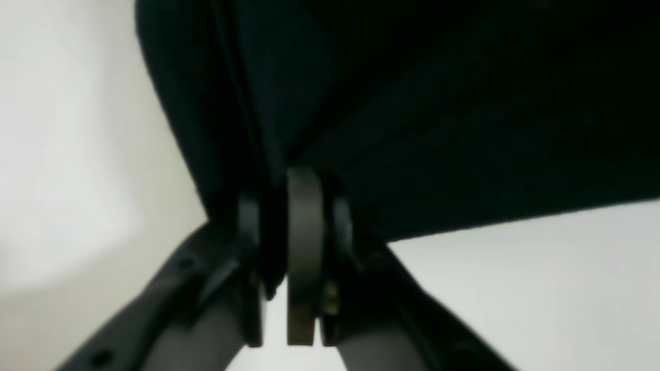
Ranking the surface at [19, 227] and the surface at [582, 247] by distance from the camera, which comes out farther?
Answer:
surface at [19, 227]
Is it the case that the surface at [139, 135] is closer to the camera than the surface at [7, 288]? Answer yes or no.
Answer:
yes
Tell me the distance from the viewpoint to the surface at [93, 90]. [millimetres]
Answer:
148
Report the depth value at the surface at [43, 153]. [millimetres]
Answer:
158
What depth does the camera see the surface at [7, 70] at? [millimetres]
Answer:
155
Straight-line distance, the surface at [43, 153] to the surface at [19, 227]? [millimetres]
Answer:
39
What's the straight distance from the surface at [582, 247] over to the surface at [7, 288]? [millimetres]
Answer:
234
